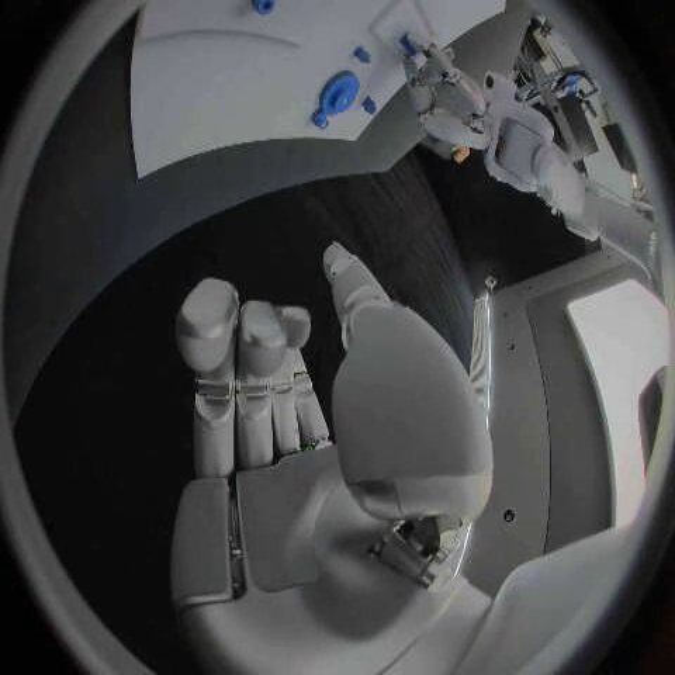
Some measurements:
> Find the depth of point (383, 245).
44.4 inches
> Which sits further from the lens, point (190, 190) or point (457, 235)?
point (457, 235)
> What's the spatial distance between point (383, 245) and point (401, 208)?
18.9 inches
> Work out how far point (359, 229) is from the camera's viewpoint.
39.7 inches
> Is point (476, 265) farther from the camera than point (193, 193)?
yes
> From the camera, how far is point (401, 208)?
52.8 inches
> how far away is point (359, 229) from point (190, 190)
37.9 inches
